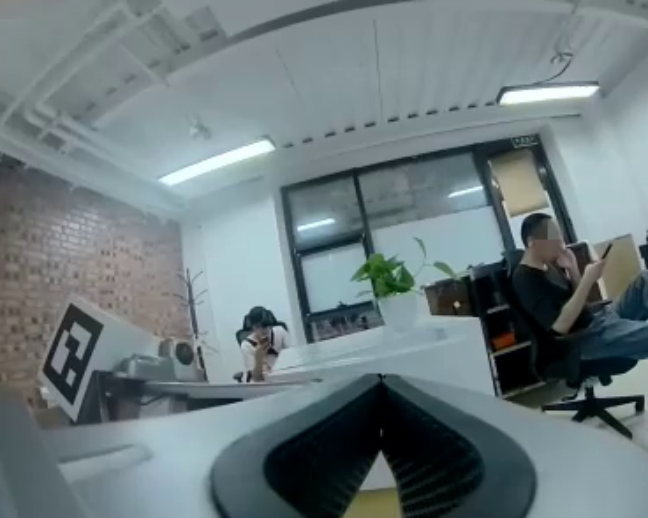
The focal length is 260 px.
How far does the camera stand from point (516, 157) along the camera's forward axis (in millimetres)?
2610

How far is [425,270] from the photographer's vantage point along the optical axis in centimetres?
281.4

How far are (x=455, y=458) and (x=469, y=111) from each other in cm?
333.8

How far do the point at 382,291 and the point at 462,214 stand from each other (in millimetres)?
2680

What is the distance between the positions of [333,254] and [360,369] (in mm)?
2712

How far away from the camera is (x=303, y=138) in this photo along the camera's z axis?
2.793 meters

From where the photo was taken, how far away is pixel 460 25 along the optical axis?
1.429m

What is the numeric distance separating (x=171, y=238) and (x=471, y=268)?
322.3cm

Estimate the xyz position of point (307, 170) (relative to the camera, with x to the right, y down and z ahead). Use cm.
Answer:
(-21.6, -103.6, 306.7)

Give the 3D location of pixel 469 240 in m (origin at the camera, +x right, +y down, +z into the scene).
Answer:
(1.642, -0.210, 2.718)

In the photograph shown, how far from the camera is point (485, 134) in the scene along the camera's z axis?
2.596 meters

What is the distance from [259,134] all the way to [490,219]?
273.1 centimetres

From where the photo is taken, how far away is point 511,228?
8.355ft

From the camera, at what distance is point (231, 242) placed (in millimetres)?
3101

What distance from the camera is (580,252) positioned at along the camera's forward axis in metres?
1.333

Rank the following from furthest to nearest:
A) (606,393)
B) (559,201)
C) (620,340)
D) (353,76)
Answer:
(559,201)
(353,76)
(606,393)
(620,340)

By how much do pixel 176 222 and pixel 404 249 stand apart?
9.162ft

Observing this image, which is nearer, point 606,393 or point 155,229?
point 606,393

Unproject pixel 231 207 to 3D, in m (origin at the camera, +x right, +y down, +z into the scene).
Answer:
(-1.109, -0.606, 3.165)

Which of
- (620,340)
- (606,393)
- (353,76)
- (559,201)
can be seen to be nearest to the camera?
(620,340)

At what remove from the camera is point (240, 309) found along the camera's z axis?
2979mm

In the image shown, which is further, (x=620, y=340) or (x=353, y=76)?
(x=353, y=76)

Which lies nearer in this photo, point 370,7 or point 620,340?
point 620,340
